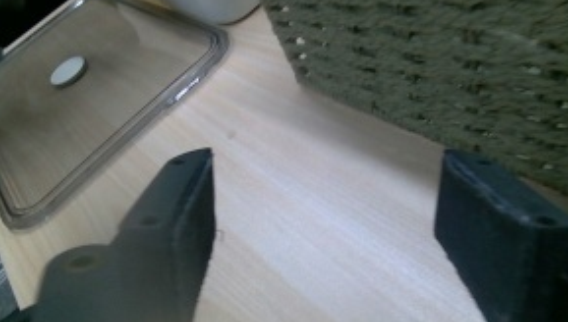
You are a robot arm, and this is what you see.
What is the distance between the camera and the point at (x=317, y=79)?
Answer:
That's 238 mm.
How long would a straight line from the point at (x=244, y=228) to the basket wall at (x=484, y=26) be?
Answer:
My estimate is 137 mm.
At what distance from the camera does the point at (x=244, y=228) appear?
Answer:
Roughly 212 mm.
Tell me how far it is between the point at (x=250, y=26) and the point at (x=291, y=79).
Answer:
They're about 83 mm apart.
